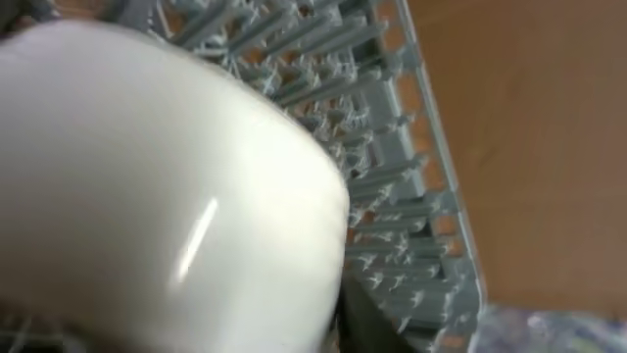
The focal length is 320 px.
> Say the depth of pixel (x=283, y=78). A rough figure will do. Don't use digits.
Thirty-three centimetres
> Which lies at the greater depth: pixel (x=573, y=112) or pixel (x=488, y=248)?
Pixel (x=488, y=248)
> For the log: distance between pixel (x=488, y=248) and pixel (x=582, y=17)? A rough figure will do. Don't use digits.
Forty centimetres
